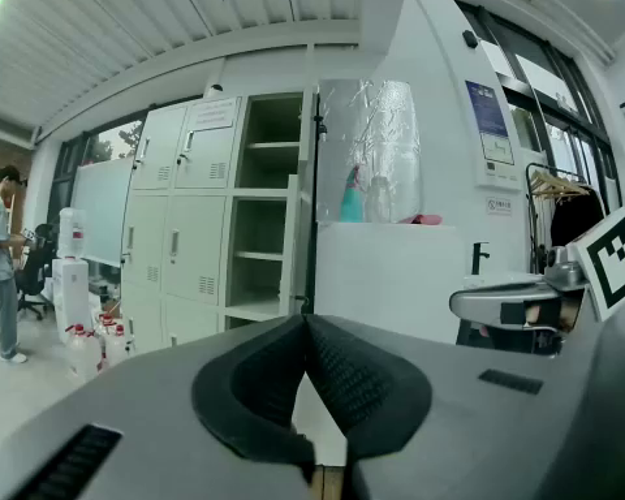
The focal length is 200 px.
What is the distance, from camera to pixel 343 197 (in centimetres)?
74.9

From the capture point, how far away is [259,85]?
3.869 feet

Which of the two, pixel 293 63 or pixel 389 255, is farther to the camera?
pixel 293 63

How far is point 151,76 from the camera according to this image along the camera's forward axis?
115.8cm

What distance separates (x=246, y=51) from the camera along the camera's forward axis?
1.105 metres

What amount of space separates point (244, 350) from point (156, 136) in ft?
3.860

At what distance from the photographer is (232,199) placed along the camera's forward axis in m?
0.707

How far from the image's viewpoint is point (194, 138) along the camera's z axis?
713 mm

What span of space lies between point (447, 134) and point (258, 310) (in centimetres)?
154.6

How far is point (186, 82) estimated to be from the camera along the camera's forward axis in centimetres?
131.3

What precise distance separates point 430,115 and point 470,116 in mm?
350

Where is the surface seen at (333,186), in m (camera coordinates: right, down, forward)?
(0.087, -0.248, 0.750)

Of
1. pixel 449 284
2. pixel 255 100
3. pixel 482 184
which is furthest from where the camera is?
pixel 482 184

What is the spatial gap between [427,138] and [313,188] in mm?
979

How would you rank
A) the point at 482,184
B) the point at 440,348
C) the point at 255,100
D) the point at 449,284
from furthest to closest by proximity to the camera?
the point at 482,184 → the point at 255,100 → the point at 449,284 → the point at 440,348

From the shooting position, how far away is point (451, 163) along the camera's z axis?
3.555 feet

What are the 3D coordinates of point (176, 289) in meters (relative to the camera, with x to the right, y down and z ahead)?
(-0.580, 0.190, 0.755)

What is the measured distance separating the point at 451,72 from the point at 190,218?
82.66 inches

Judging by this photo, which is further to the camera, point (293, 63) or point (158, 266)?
point (293, 63)

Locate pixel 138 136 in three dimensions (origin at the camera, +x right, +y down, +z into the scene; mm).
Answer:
(-2195, -1347, 1696)

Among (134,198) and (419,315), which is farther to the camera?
(134,198)

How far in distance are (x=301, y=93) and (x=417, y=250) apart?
0.758 m

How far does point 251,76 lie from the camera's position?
1.178 m
